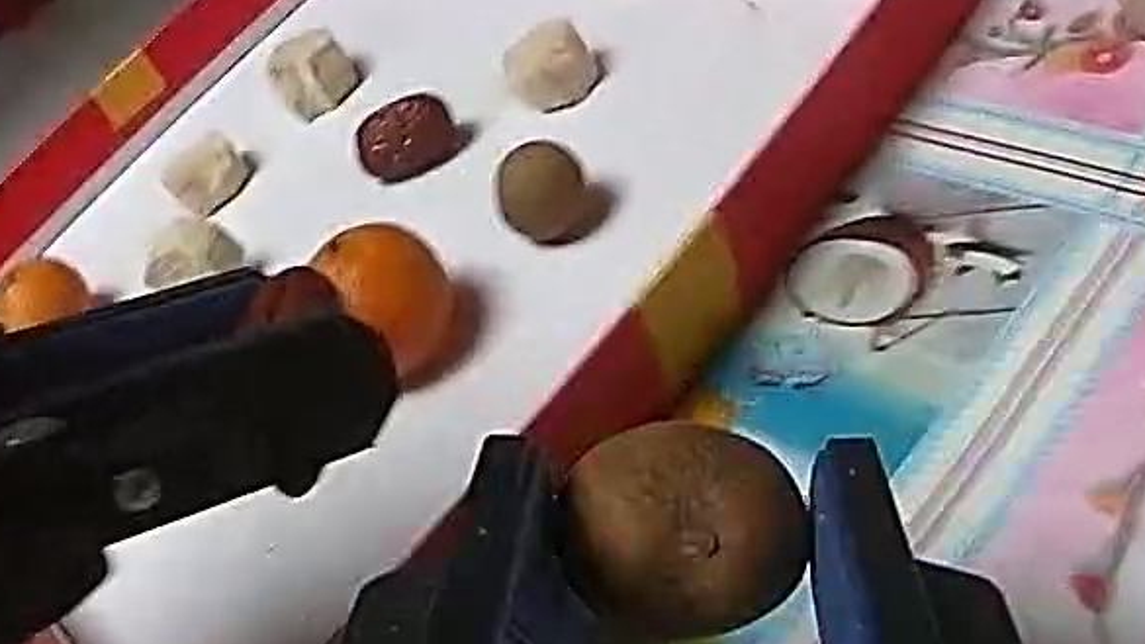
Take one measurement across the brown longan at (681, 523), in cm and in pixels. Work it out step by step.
Actual size ≈ 2.4 cm
Endpoints: (647, 425), (721, 637)
Apparent size = √((721 − 647)² + (637 − 425)²) = 225 px
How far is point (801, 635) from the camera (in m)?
0.18
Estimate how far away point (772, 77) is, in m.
0.29
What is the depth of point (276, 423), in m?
0.12
